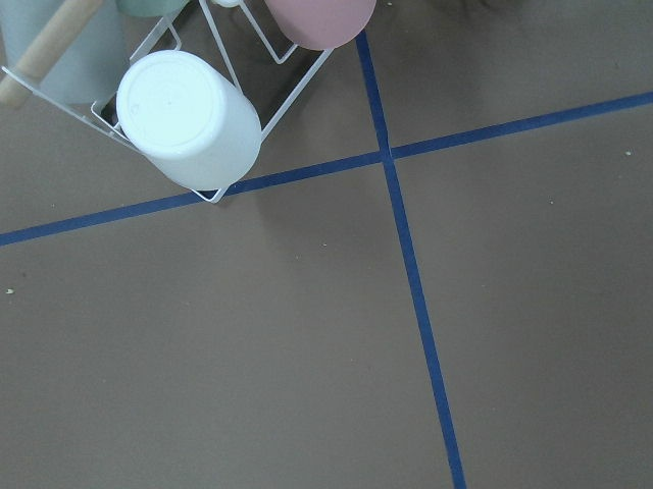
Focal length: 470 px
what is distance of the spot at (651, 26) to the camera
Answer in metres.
0.400 metres
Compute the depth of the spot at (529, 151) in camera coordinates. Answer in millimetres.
402 millimetres
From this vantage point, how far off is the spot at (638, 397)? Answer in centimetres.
39.3 centimetres
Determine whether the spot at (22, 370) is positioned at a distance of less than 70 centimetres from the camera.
yes
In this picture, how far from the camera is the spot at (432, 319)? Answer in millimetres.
401 millimetres
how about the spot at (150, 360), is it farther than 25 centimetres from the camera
yes
